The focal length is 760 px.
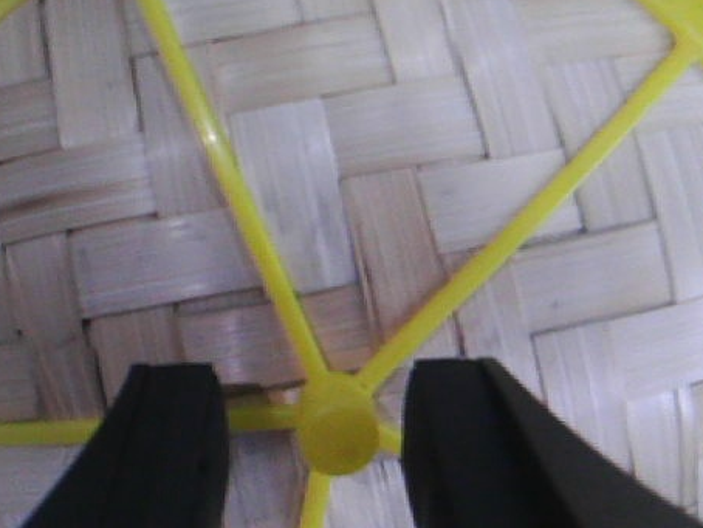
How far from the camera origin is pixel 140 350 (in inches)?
5.48

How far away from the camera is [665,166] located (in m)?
0.151

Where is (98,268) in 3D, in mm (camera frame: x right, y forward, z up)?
(-47, 139, -1)

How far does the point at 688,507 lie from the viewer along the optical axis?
0.532ft

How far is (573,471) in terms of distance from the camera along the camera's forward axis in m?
0.085

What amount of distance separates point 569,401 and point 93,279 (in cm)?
9.2

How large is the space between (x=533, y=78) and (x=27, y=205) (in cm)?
9.9

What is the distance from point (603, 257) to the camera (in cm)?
14.8

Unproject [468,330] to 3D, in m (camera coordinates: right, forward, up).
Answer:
(0.021, 0.143, -0.012)

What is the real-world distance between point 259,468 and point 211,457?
0.148 feet

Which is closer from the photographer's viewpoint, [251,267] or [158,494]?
[158,494]

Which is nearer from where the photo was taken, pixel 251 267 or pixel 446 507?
pixel 446 507

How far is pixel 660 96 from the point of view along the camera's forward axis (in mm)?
152

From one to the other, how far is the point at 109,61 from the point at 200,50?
0.018 metres

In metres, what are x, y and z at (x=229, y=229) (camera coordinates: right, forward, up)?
(-0.022, 0.137, 0.006)

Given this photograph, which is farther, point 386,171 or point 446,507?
point 386,171

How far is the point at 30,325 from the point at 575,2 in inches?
4.78

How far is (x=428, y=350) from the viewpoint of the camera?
0.463ft

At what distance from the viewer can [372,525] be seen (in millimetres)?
146

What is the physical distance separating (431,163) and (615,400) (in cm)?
5.8

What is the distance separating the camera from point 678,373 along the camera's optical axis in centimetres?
15.5
